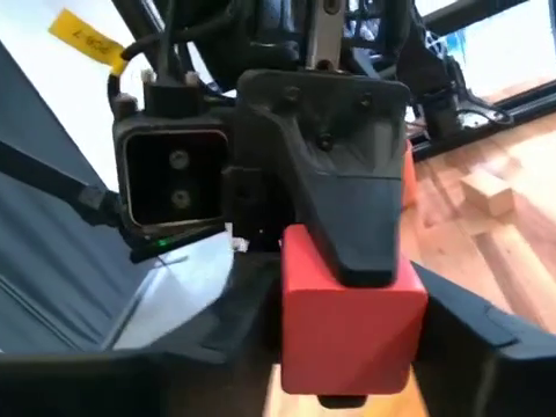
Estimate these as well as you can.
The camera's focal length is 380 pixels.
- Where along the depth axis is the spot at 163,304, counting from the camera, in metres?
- around 2.341 metres
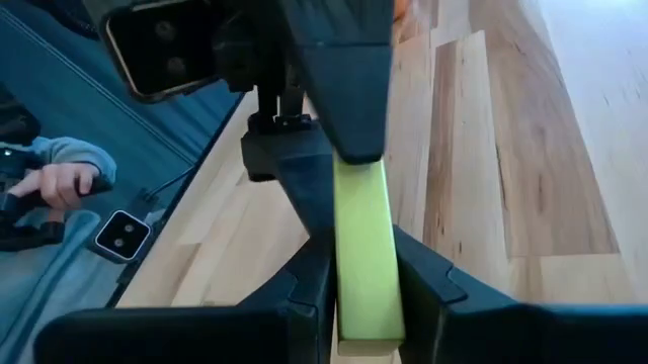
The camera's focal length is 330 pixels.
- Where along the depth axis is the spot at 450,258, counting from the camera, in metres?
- around 0.178 metres
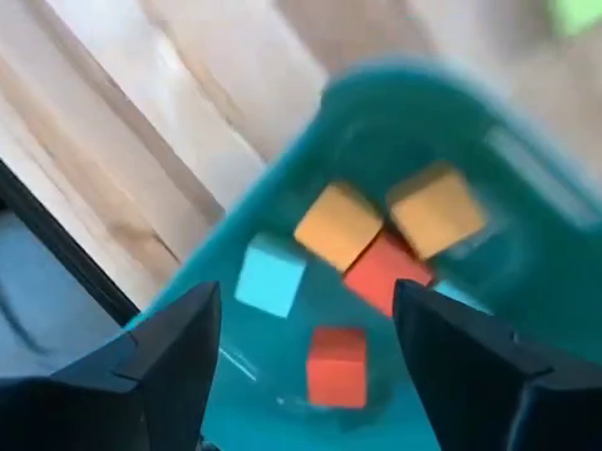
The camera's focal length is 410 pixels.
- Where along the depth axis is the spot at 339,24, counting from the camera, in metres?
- around 0.181 metres
